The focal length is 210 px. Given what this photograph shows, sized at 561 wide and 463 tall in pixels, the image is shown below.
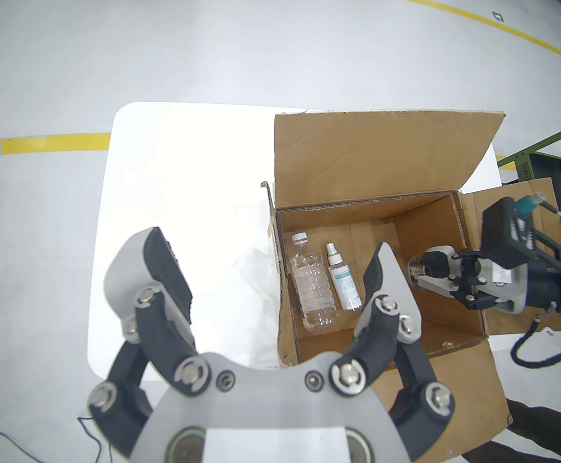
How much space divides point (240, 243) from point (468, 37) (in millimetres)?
2671

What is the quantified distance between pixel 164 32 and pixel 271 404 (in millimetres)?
1874

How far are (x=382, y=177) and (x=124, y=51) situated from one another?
5.612 ft

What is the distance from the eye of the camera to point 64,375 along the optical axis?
0.862 metres

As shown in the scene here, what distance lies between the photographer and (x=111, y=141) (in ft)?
1.469

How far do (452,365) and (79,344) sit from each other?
52.69 inches

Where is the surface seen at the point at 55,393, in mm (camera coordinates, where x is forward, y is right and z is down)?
(840, -993, 729)

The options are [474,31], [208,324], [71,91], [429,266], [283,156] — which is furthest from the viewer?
[474,31]

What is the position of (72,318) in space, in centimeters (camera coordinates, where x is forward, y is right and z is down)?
(91.4, -93.1, 39.4)

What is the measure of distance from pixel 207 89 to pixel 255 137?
983 millimetres

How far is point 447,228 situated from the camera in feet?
1.135

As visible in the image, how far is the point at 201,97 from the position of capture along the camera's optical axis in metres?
1.165

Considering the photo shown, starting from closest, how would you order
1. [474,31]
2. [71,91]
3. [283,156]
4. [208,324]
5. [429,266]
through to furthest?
[283,156]
[429,266]
[208,324]
[71,91]
[474,31]

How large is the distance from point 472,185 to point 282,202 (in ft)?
1.839

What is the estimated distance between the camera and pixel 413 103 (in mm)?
1319

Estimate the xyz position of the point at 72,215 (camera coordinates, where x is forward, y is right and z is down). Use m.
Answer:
(0.994, -1.001, -0.092)

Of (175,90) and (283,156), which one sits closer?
(283,156)

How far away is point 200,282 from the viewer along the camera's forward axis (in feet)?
1.386

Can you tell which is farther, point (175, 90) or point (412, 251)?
point (175, 90)

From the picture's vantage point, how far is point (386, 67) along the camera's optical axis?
1.349 meters

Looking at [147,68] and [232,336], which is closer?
[232,336]

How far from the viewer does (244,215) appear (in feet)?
1.486

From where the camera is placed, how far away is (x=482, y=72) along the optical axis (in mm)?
1470
